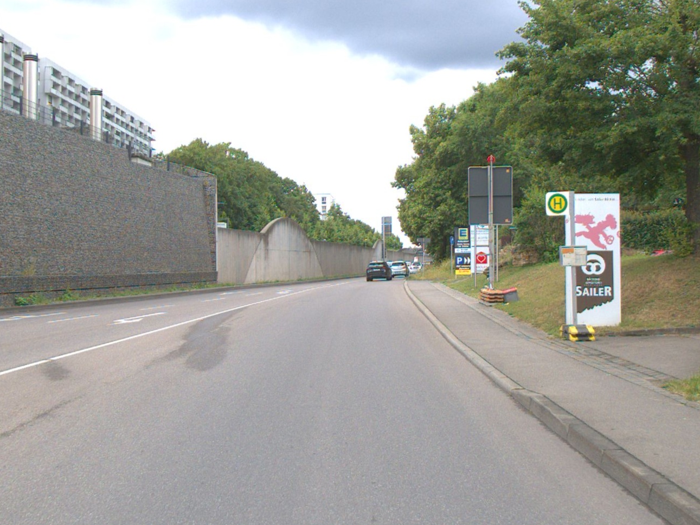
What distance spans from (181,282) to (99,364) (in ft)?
102

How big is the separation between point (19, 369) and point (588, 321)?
33.8ft

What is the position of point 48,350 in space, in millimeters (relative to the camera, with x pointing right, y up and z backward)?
(-4996, -1385, -14300)

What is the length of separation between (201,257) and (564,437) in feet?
134

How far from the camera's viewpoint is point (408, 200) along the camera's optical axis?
7387 centimetres

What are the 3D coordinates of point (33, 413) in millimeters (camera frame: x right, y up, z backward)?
(-3050, -1387, -8316)

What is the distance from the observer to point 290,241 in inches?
2677

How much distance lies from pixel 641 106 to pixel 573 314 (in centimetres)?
552

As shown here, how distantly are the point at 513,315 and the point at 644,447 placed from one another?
14.3 m

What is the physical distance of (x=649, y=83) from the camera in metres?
17.9

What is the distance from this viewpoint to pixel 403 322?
2019cm

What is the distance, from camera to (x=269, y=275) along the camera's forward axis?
6092 cm

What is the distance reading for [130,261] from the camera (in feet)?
124

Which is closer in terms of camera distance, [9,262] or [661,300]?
[661,300]

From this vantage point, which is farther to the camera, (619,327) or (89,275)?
(89,275)

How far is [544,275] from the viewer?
92.4 feet

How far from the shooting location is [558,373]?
35.8 ft

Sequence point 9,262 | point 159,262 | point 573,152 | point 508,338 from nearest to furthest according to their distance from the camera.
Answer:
point 508,338 < point 573,152 < point 9,262 < point 159,262

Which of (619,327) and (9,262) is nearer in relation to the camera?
(619,327)

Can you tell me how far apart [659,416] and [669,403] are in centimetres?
79

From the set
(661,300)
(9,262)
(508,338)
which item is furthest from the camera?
(9,262)

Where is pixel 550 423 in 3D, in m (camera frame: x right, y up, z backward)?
(1.87, -1.44, -8.30)

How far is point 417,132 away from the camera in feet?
237
